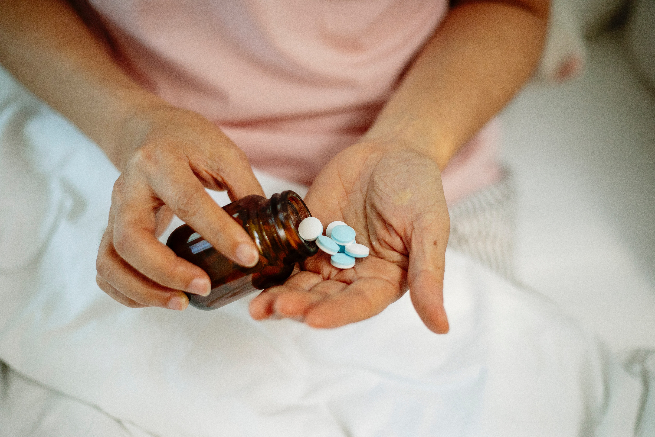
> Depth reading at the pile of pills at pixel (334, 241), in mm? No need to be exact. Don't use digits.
Three hundred twelve millimetres
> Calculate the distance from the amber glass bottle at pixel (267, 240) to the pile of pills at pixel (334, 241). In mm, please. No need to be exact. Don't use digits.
Forty-four millimetres
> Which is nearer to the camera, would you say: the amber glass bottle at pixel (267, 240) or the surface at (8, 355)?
The amber glass bottle at pixel (267, 240)
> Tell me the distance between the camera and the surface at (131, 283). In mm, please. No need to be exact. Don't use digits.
Two hundred eighty-one millimetres
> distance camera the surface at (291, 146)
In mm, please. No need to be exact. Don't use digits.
Four hundred twenty-two millimetres
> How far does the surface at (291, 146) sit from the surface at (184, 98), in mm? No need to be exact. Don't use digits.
Ninety millimetres
